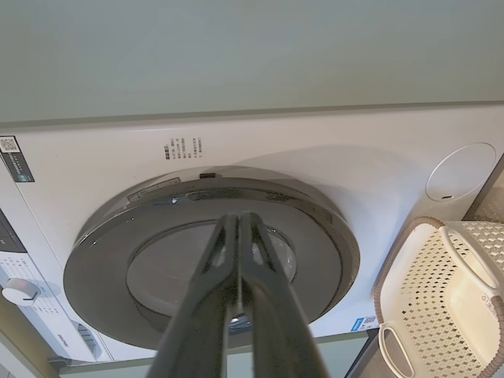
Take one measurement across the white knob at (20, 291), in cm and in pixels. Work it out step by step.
Actual span ≈ 5.0 cm
Edge pixels: (5, 284), (35, 299)
Span in the image = √((35 - 5)² + (299 - 284)²) = 34 px
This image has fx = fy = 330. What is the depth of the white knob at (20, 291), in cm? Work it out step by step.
Distance from the camera = focal length × actual span / span in the image = 330 × 5.0 / 34 = 48.5 cm
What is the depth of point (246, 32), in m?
0.317
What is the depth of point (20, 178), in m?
0.376
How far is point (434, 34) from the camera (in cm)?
34.4
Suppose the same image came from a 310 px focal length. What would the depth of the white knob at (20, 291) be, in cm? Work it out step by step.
Distance from the camera = focal length × actual span / span in the image = 310 × 5.0 / 34 = 45.6 cm
